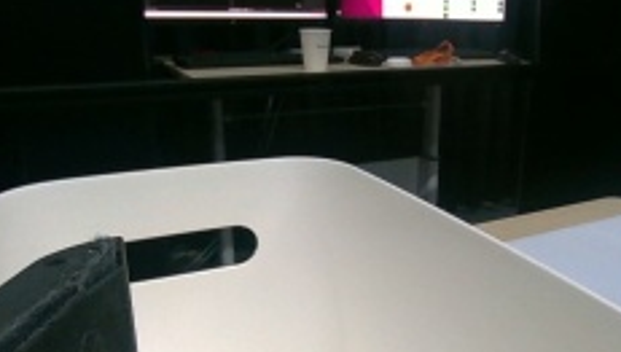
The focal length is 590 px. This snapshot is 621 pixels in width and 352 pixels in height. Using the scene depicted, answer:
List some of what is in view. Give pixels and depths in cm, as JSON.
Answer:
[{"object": "bin", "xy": [401, 307], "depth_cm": 28.9}]

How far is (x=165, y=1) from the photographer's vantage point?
176.2 centimetres

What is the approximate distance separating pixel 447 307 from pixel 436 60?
4.835 feet

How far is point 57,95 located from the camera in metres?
1.179

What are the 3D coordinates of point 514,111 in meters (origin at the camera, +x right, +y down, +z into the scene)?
(0.976, -0.307, 2.730)

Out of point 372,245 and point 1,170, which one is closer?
point 372,245

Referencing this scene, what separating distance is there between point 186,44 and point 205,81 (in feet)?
2.158

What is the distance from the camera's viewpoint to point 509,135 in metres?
2.765

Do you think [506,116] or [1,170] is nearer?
[1,170]

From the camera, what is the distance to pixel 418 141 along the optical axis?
2.335m

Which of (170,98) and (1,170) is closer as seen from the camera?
(170,98)

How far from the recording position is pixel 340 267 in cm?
34.7

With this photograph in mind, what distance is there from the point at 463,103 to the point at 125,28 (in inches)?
60.76

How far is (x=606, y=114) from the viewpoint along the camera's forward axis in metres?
1.477

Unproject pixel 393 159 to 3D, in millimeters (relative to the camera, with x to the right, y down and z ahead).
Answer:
(320, -59, 2207)

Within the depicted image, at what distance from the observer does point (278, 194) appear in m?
0.347

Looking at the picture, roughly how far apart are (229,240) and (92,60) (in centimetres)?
64.7

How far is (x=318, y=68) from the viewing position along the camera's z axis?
146.9cm
